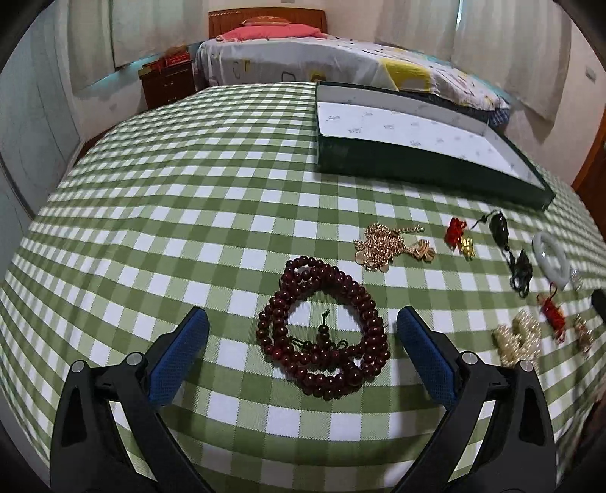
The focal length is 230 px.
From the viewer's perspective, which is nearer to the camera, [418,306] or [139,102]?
[418,306]

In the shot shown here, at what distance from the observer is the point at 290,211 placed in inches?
6.41

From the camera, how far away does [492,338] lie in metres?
0.10

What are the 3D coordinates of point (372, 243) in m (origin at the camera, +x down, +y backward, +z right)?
(-0.001, -0.145, 0.044)

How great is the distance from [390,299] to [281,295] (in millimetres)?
61

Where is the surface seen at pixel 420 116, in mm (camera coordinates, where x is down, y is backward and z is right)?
(-213, -311, 196)

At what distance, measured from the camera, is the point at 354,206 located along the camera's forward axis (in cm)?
16.8

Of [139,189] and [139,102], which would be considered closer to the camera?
[139,189]

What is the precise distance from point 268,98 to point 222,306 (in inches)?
13.37

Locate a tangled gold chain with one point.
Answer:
[390, 247]

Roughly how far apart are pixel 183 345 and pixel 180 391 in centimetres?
3.3

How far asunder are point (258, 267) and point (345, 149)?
11.2cm

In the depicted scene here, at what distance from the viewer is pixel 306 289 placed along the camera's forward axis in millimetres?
122

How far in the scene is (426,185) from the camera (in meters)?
0.19

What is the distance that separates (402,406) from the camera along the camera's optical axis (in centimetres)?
8.7

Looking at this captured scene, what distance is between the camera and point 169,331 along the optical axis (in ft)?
0.35

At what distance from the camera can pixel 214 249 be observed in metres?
0.14

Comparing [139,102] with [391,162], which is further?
[139,102]
